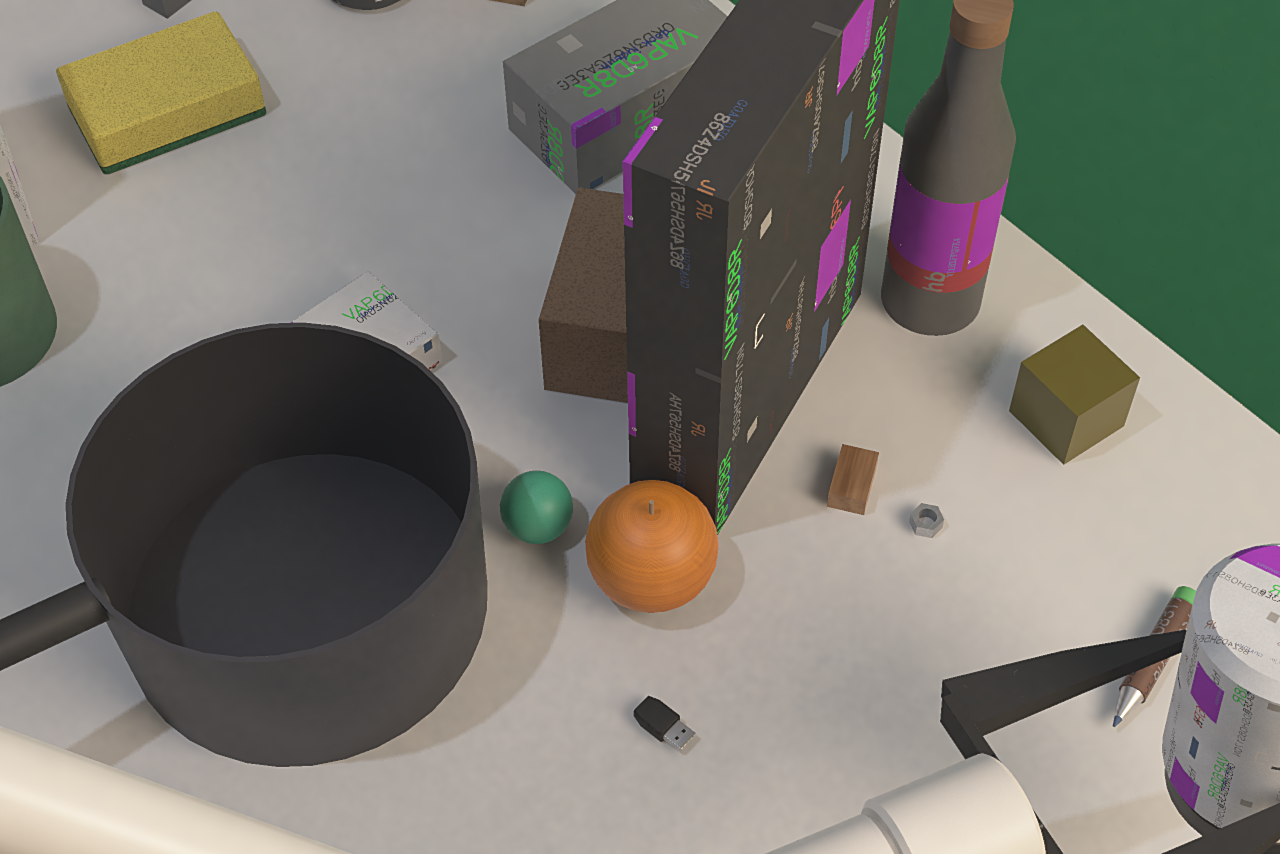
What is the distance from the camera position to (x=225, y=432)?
3.460ft

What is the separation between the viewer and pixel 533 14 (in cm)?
130.6

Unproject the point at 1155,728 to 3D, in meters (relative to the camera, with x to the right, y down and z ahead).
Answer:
(0.264, 0.154, 0.992)

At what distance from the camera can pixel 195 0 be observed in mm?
1317

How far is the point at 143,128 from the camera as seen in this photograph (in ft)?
3.965

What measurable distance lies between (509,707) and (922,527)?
245 millimetres

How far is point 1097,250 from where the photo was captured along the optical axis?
5.372ft

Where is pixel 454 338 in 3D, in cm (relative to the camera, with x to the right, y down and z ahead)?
(-11.0, -5.2, 114.4)

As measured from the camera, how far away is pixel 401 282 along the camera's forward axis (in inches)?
46.06

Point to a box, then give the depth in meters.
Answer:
[603,83], 1.181 meters

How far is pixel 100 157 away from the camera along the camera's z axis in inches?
47.61

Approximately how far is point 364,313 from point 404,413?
10.9cm

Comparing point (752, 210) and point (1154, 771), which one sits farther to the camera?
point (1154, 771)

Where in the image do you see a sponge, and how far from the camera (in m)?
(161, 92), 1.217 m

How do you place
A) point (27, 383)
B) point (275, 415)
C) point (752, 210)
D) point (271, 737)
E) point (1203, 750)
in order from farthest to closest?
1. point (27, 383)
2. point (275, 415)
3. point (271, 737)
4. point (752, 210)
5. point (1203, 750)

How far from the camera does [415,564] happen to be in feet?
3.440

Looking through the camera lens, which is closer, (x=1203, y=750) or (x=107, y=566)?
(x=1203, y=750)

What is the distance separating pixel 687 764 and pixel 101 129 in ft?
1.798

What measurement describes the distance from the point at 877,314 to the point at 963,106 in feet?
0.581
